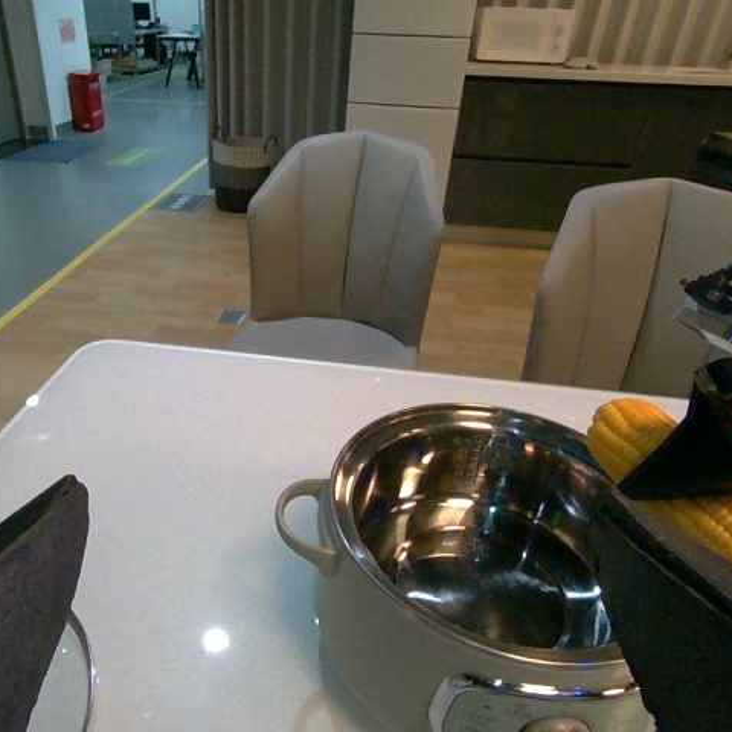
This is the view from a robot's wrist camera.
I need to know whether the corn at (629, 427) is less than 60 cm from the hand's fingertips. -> yes
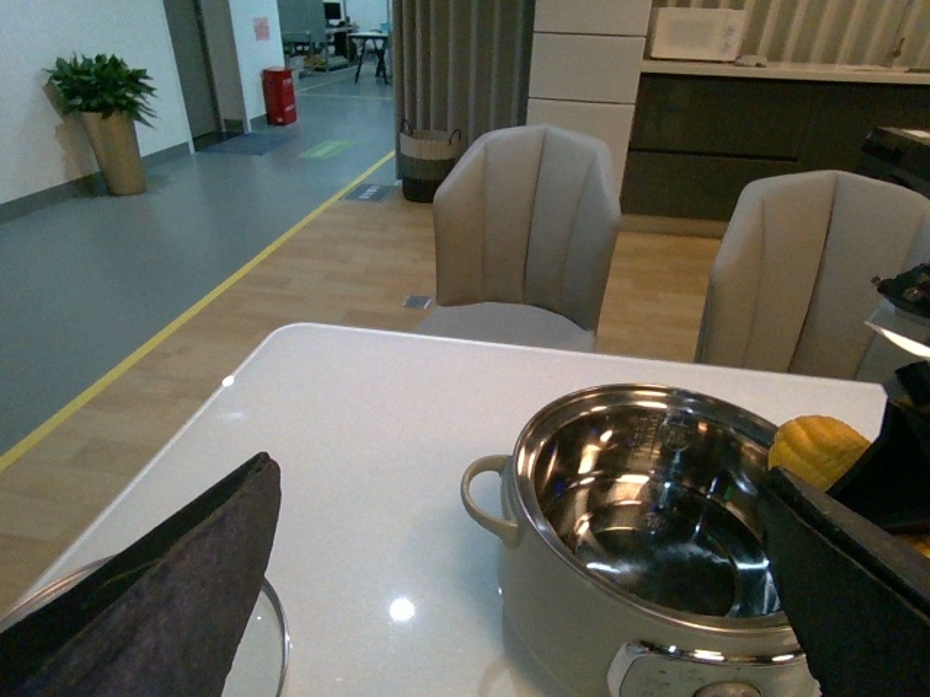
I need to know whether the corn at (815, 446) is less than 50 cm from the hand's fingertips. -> yes
